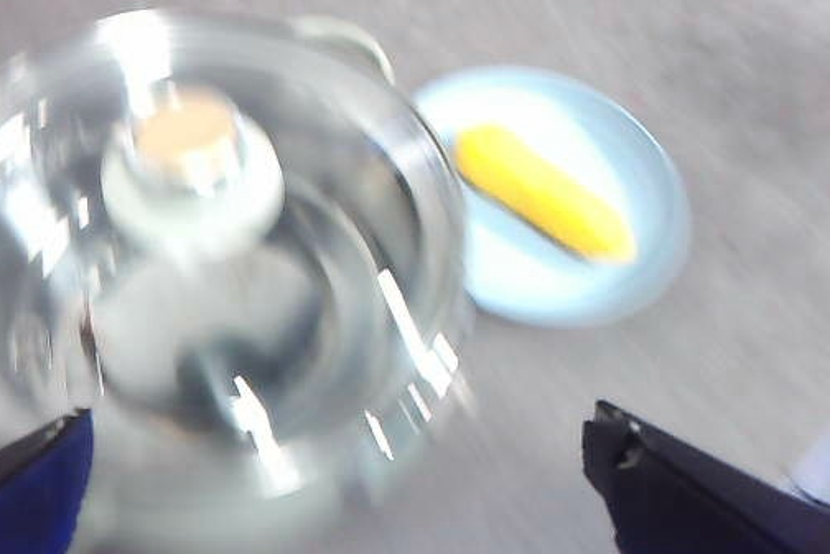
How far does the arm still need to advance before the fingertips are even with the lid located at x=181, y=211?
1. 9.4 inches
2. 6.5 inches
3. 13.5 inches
2. 6.5 inches
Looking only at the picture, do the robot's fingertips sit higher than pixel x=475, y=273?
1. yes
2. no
2. no
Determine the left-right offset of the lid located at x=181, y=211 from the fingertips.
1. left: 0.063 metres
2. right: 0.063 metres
1. left: 0.063 metres
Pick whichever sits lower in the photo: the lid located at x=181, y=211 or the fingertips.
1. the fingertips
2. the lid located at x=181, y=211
1. the fingertips
